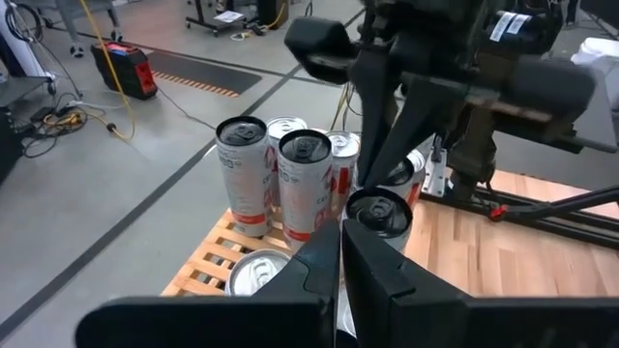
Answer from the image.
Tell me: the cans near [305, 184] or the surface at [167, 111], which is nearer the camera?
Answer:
The cans near [305, 184]
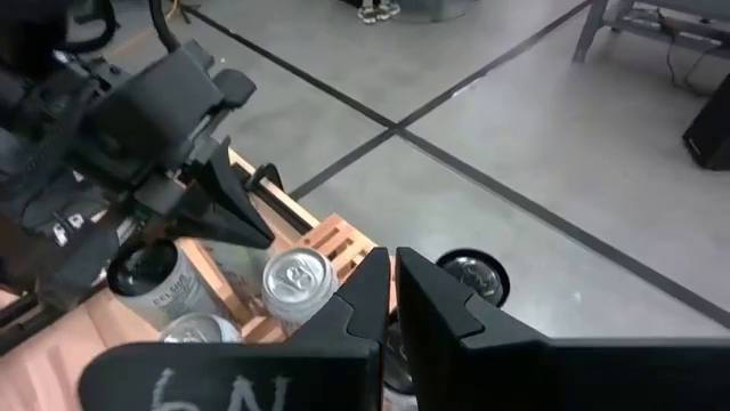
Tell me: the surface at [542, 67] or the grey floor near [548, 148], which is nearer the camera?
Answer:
The grey floor near [548, 148]
